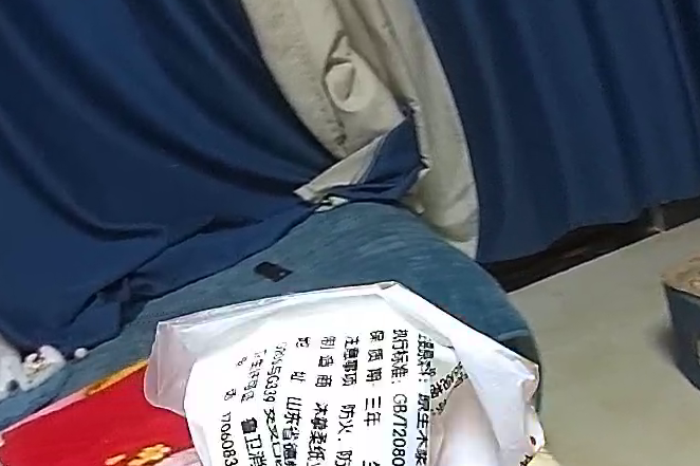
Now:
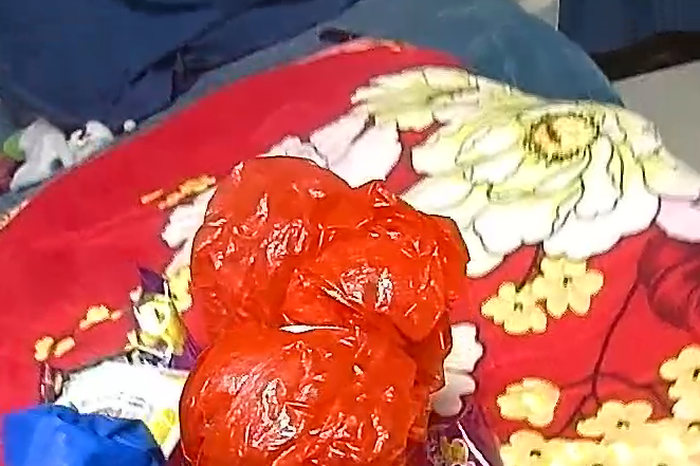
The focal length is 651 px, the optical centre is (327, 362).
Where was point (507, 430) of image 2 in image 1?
out of view
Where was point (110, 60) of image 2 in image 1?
[62, 284]
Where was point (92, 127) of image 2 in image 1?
[46, 351]
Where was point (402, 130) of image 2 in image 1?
hidden
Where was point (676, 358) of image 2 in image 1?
out of view
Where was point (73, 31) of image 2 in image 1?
[28, 252]
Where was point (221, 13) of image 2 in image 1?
[165, 241]
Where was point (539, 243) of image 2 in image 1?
out of view
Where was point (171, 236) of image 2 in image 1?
out of view
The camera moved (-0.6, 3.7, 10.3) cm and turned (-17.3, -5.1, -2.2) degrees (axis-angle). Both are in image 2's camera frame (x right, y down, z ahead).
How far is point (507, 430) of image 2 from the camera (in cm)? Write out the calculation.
In image 1: out of view, so can't triangulate
Estimated depth ≈ 20.5 cm
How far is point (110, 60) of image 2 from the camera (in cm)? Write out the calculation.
In image 1: (62, 284)
Lens distortion: too large to triangulate
Estimated depth ≈ 139.0 cm
